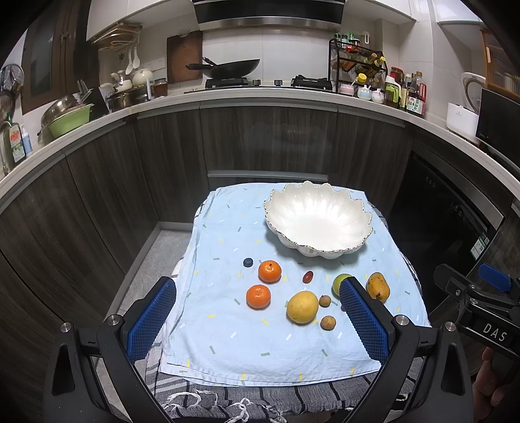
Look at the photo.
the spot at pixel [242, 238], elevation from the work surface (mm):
0
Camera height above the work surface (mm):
343
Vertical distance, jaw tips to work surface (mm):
234
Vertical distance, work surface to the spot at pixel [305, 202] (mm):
17
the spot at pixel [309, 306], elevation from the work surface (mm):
44
